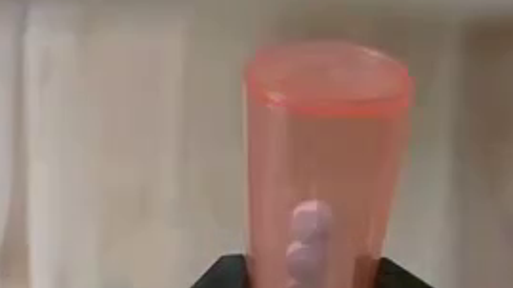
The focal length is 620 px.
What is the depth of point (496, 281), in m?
0.292
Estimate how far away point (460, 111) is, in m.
0.282
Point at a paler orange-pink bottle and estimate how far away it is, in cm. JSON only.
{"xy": [328, 88], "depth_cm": 8.8}
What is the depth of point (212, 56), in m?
0.304
